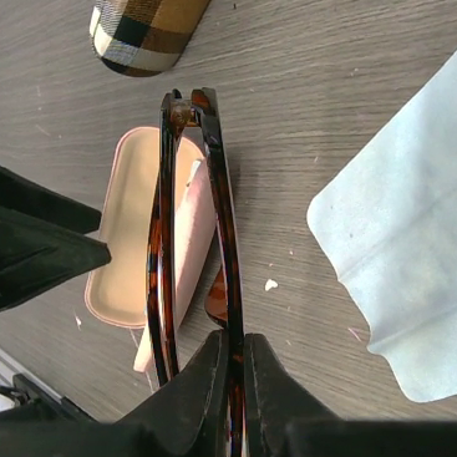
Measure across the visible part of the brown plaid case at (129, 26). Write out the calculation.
Actual size ≈ 6.7 cm
Edge pixels: (90, 26), (196, 26)
Size in the image = 196 - 90 = 106 px
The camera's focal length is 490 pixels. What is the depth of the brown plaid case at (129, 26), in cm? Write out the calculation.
Distance = focal length * actual size / size in the image = 490 * 6.7 / 106 = 31.0 cm
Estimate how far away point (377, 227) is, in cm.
24.9
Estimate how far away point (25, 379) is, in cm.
63.4
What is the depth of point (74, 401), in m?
0.545
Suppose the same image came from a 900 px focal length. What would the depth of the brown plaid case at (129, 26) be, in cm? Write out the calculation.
Distance = focal length * actual size / size in the image = 900 * 6.7 / 106 = 56.9 cm
